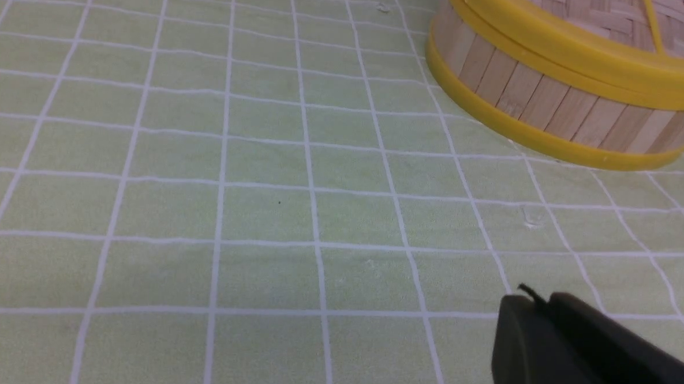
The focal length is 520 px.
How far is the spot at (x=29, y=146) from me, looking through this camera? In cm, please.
26.2cm
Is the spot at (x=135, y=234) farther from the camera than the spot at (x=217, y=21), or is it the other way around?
the spot at (x=217, y=21)
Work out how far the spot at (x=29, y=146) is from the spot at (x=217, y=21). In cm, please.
17.5cm
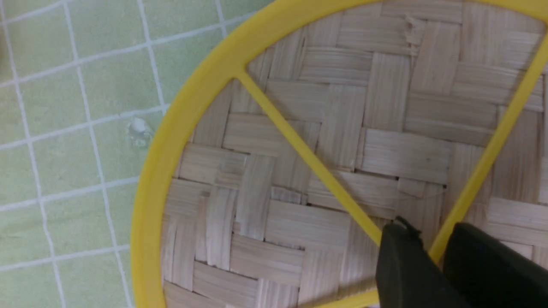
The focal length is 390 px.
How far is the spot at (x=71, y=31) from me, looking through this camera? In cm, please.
23.9cm
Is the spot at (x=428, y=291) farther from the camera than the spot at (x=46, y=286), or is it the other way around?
the spot at (x=46, y=286)
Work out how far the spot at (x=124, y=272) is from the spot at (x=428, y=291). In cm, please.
20.4cm
